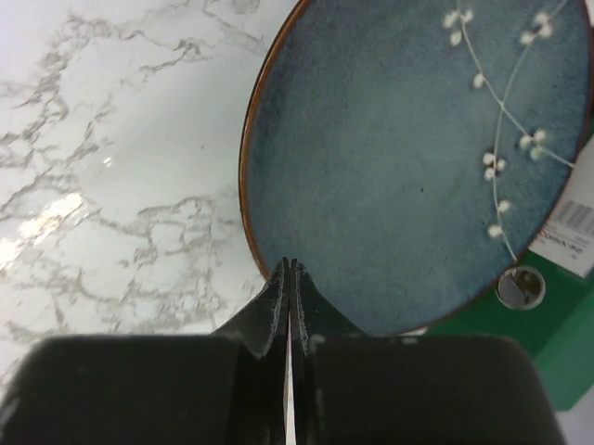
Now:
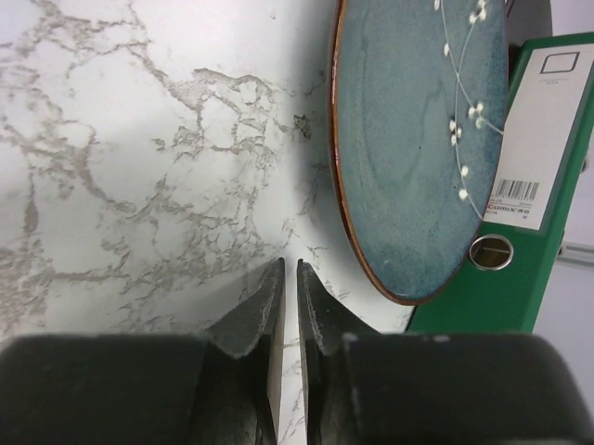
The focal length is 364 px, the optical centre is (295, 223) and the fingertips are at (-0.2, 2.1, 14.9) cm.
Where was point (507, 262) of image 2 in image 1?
[535, 303]
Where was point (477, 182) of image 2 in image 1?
[520, 219]
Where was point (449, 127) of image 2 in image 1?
[483, 161]
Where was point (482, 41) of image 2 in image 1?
[546, 60]
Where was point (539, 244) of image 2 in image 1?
[578, 291]
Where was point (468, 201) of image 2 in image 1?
[500, 239]
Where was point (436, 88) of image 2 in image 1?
[457, 126]
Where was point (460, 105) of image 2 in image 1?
[506, 135]
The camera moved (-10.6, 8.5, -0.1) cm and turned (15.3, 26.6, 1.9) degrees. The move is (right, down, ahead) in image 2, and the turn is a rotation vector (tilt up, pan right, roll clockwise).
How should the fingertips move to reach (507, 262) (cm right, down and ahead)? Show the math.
Match in image 1: (535, 303)
Lens distortion: small
Without the rotation = (535, 303) rotated by (-15.3, -26.6, -1.9) degrees = (352, 386)
Shift in x = 352 - 507 = -155 px
Pixels from centre = 352 - 295 = 57 px
Depth = (focal length × move right - pixels from centre × move ahead) / shift = (364 × (-10.6) - 57 × (-0.1)) / (-155) = (-3858.4 - (-5.7)) / (-155) = -3852.7 / (-155) = 24.9 cm
Right of the camera ≈ 14.7 cm
Down from the camera ≈ 2.7 cm
Offset = (right, down, depth) - fingertips = (14.7, 2.7, 24.9) - (-0.2, 2.1, 14.9) = (14.9, 0.6, 10.0) cm
Between the fingers? no
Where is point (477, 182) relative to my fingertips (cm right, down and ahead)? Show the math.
Match in image 1: (520, 219)
Lens distortion: small
Without the rotation = (520, 219) rotated by (-15.3, -26.6, -1.9) degrees = (331, 309)
Shift in x = 331 - 477 = -146 px
Pixels from centre = 331 - 295 = 36 px
Depth = (focal length × move right - pixels from centre × move ahead) / shift = (364 × (-10.6) - 36 × (-0.1)) / (-146) = (-3858.4 - (-3.6)) / (-146) = -3854.8 / (-146) = 26.4 cm
Right of the camera = (x - centre x) × depth / focal length = (477 - 295) × 26.4 / 364 = 13.2 cm
Down from the camera = (y - centre y) × depth / focal length = (182 - 223) × 26.4 / 364 = -3.0 cm
Offset = (right, down, depth) - fingertips = (13.2, -3.0, 26.4) - (-0.2, 2.1, 14.9) = (13.4, -5.1, 11.5) cm
Between the fingers? no
